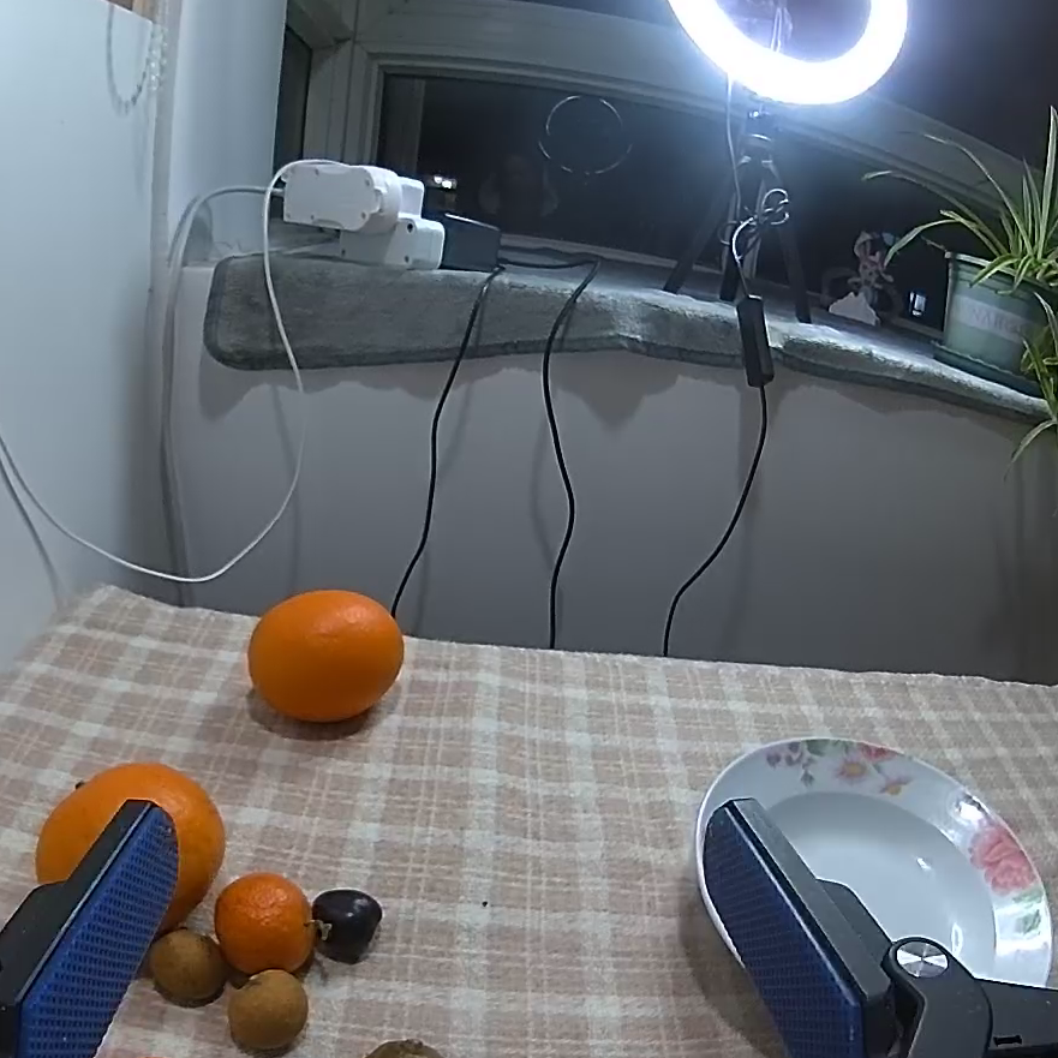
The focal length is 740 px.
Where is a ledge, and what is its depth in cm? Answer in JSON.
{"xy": [345, 315], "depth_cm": 50.9}
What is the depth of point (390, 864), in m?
0.29
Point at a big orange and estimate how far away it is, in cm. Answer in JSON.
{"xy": [324, 656], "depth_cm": 33.8}
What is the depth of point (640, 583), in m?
0.61
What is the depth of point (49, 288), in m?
0.36
